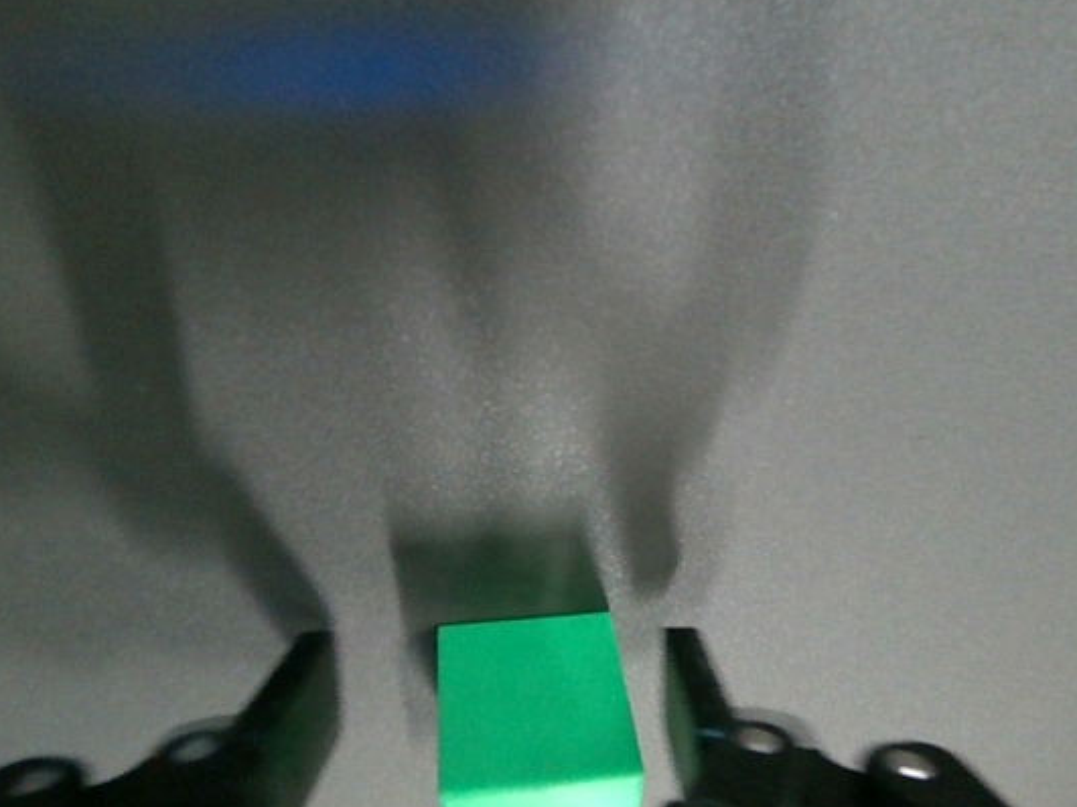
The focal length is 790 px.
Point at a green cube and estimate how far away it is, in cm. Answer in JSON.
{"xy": [538, 753], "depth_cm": 13.2}
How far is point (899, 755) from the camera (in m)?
0.105
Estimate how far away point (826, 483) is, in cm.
14.0
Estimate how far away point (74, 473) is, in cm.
12.0
